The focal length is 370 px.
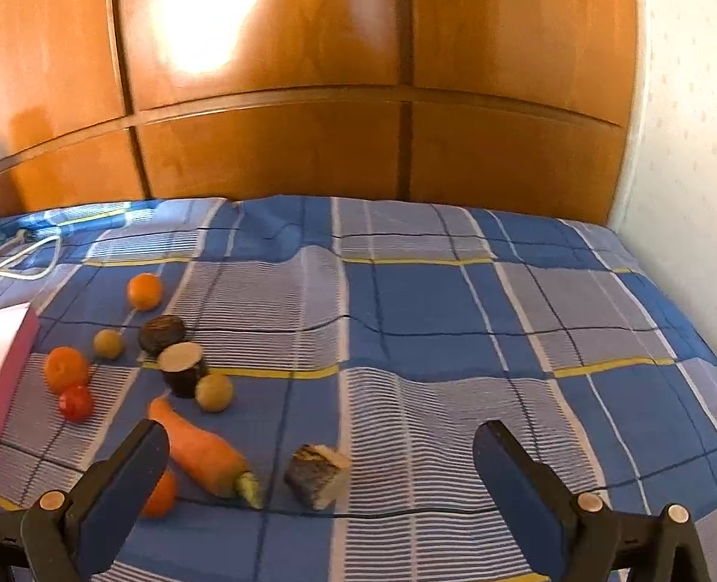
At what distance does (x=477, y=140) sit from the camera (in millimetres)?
485

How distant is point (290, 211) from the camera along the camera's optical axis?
45.9 centimetres

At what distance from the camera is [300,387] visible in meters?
0.258

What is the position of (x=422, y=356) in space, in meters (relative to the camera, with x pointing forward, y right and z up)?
(0.286, 0.051, -0.051)

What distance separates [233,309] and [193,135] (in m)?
0.299

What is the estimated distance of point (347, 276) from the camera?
362 millimetres

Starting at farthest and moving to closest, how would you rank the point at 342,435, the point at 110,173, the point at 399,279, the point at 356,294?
the point at 110,173 → the point at 399,279 → the point at 356,294 → the point at 342,435

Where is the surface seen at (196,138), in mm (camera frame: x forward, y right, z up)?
(463, -224, 223)

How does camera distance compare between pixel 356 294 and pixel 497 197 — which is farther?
pixel 497 197

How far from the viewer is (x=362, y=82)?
17.19 inches

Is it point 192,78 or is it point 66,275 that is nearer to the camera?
point 66,275

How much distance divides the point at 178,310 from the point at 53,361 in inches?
5.25

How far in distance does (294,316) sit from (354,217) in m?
0.183

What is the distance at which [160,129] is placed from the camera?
0.449m

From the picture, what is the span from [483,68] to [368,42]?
0.158 meters

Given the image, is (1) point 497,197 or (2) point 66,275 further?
(1) point 497,197

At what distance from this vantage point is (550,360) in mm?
283

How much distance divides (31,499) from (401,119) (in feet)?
1.864

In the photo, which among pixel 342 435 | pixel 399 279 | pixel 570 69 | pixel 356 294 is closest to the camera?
pixel 342 435

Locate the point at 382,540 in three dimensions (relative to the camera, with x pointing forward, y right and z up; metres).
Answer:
(0.163, 0.016, -0.130)

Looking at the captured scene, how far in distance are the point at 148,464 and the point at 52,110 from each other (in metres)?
0.627

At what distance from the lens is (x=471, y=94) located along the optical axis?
1.464 ft

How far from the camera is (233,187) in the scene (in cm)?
50.9
